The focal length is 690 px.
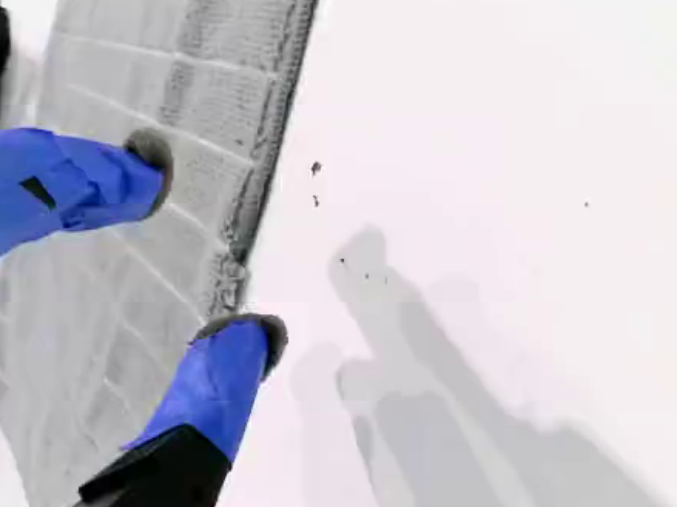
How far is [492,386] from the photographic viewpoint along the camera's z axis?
0.408 feet

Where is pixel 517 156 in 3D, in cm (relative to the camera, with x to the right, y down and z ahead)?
(3.2, -1.7, 12.5)

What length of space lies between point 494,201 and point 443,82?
0.097 feet

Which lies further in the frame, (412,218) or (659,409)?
(412,218)

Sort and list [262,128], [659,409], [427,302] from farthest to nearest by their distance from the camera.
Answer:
[262,128], [427,302], [659,409]

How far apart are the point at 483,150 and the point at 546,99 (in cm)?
1.5

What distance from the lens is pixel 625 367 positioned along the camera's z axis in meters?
0.105

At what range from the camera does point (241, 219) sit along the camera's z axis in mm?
201

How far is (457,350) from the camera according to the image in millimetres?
132

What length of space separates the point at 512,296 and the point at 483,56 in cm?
4.7

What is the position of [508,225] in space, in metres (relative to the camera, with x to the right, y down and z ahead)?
(0.030, -0.005, 0.124)

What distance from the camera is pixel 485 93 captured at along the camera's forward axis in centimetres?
13.3

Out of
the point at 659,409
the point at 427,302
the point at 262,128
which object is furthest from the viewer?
the point at 262,128

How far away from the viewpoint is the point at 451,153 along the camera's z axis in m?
0.137

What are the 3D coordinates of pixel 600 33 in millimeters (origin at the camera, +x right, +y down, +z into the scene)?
(43, -36, 116)

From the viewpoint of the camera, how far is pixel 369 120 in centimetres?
15.9

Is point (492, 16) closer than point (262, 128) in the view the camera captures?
Yes

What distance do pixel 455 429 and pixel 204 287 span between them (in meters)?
0.106

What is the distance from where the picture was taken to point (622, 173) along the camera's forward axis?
11.0cm

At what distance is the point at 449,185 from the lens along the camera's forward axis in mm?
137

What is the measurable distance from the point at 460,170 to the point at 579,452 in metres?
0.055
